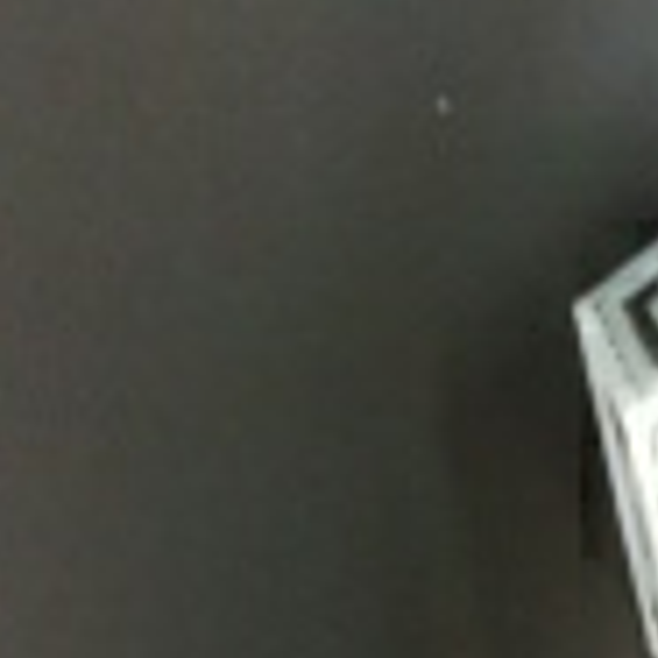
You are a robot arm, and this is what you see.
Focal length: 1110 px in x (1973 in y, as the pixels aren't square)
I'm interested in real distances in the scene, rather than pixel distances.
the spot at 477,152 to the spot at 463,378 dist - 1.7 centimeters.
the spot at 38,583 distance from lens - 15.0 centimeters.
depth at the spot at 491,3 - 13.9 centimeters.
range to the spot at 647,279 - 13.8 centimeters.
